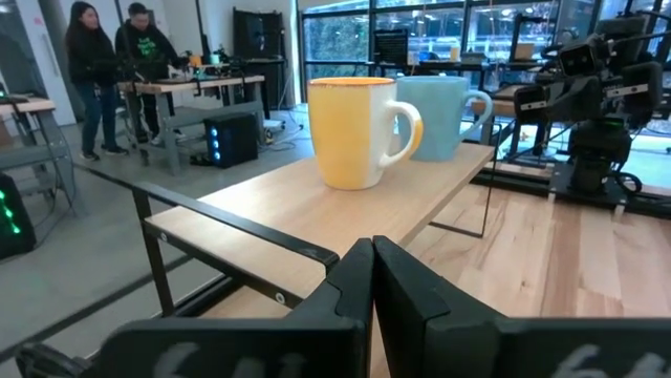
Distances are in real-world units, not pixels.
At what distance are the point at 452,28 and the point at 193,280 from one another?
4.358 m

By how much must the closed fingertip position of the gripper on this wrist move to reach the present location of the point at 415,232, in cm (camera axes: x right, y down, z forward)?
(5.2, 1.3, 16.6)

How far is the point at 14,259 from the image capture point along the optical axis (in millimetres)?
2029

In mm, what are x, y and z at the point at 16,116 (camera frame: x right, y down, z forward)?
(-2063, -488, 2149)

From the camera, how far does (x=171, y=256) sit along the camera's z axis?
2.048 meters

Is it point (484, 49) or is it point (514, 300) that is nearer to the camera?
point (514, 300)

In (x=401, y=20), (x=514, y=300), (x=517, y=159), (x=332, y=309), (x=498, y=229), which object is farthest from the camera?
(x=401, y=20)

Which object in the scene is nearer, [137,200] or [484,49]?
[137,200]

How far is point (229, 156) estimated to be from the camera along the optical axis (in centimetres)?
355.6

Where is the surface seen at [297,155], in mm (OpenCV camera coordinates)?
(-479, -419, 3907)

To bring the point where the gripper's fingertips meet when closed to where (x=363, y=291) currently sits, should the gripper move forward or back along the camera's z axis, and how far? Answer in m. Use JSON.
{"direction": "back", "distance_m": 0.041}

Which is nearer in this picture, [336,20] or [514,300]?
[514,300]

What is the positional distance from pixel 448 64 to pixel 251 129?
8.588 feet

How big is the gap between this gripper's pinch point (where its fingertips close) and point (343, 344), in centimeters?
7.5

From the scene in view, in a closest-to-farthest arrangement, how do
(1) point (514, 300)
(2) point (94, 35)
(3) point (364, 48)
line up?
1. (1) point (514, 300)
2. (2) point (94, 35)
3. (3) point (364, 48)

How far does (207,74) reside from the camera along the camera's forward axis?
3553 mm

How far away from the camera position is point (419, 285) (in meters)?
0.072

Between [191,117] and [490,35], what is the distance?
12.057ft

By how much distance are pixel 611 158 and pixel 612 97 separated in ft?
0.615

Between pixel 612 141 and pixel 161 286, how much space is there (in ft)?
2.355

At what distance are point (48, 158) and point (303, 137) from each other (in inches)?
113.46

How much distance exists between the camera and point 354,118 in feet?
0.992

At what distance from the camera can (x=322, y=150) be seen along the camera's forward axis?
33.2cm

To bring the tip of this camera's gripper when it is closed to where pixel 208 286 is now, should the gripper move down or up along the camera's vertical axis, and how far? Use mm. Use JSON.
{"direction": "down", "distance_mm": 95}

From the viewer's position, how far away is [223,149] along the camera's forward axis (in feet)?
11.465

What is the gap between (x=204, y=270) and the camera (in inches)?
74.95

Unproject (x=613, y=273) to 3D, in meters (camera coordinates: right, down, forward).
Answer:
(0.372, 0.110, 0.454)
